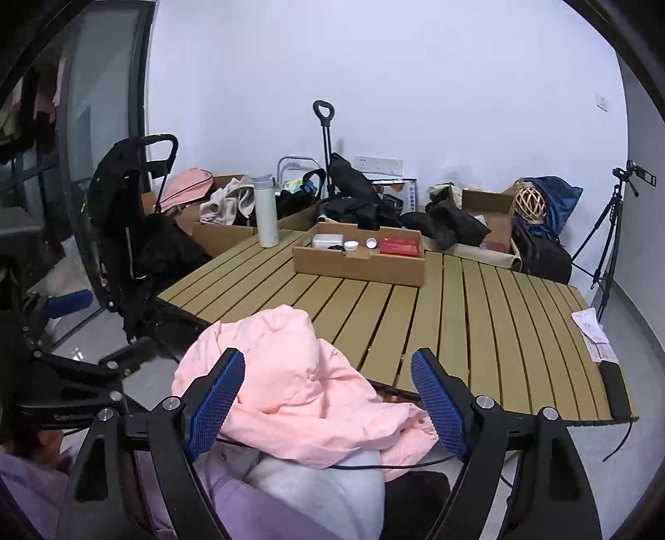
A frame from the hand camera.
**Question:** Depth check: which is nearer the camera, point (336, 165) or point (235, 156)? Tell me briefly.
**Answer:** Between point (336, 165) and point (235, 156), the one that comes first in depth is point (336, 165).

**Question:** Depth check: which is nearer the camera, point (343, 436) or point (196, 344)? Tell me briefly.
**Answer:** Between point (343, 436) and point (196, 344), the one that comes first in depth is point (343, 436).

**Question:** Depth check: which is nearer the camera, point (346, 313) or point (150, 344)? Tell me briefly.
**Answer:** Between point (346, 313) and point (150, 344), the one that comes first in depth is point (150, 344).

